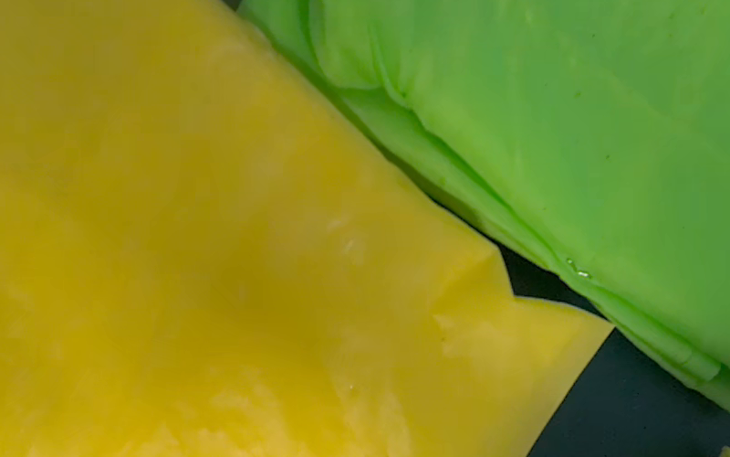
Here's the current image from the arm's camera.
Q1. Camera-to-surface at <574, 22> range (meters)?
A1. 0.178 metres.

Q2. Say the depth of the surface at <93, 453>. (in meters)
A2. 0.144 metres.

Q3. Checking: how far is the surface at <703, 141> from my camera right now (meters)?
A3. 0.194 metres.

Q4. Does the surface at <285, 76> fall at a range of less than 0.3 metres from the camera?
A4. Yep.

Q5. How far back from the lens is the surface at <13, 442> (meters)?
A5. 0.138 metres.

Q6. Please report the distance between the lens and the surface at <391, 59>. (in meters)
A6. 0.160 metres.

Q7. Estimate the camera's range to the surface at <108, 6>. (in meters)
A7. 0.150 metres.

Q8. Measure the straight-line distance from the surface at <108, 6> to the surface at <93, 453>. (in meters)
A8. 0.101 metres.

